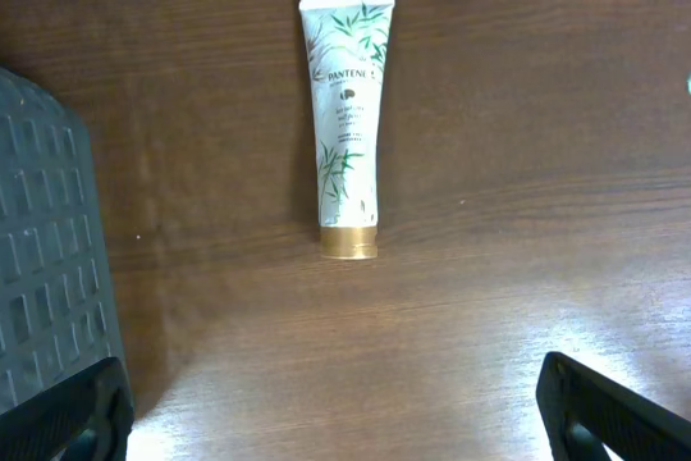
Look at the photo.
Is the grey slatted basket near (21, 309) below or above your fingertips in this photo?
above
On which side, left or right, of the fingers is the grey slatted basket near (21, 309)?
left
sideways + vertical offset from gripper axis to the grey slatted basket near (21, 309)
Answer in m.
0.186m left, 0.076m down
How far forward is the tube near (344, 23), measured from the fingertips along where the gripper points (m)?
0.301m
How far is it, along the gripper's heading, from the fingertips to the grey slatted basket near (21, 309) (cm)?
12.7cm
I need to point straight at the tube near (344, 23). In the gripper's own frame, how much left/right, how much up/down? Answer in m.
0.006m right, 0.076m up
